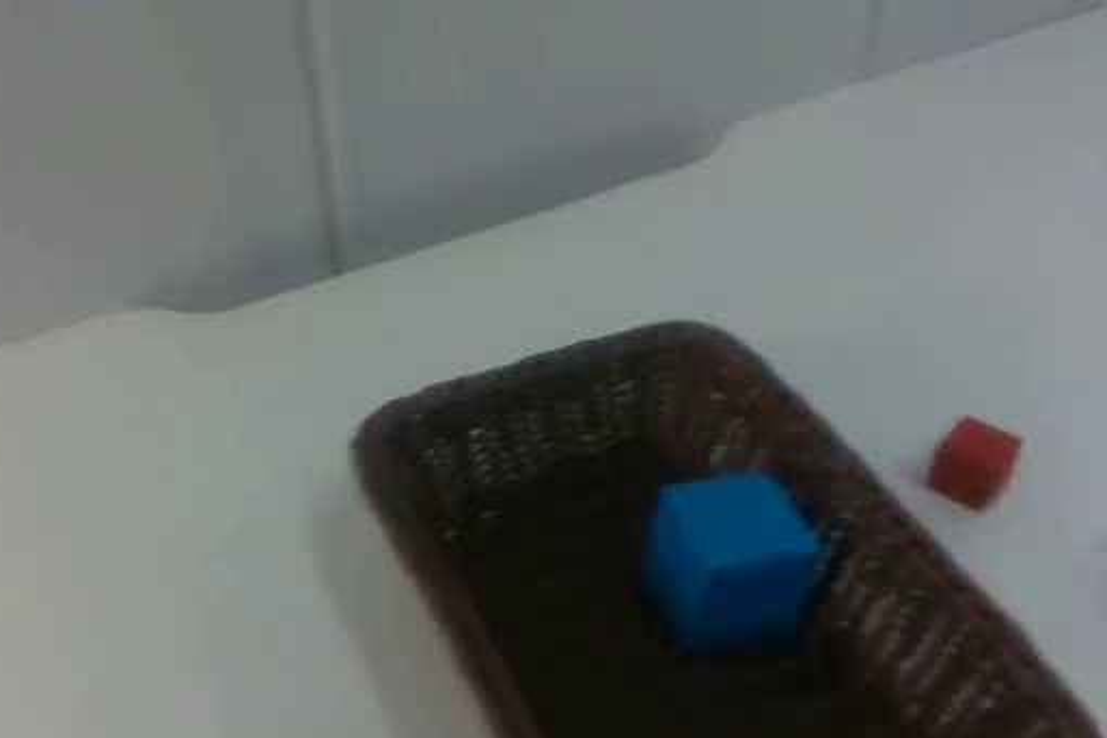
Question: Width of the big block located at (730, 557) please. (Unit: centimeters) Number only.
Answer: 7.9

Question: The red block located at (976, 458) and the big block located at (730, 557): which of them is farther from the lens?
Answer: red block

Question: How far is the basket located at (428, 542) from where the picture was taken? (Unit: centimeters) Number only.
Answer: 53.0

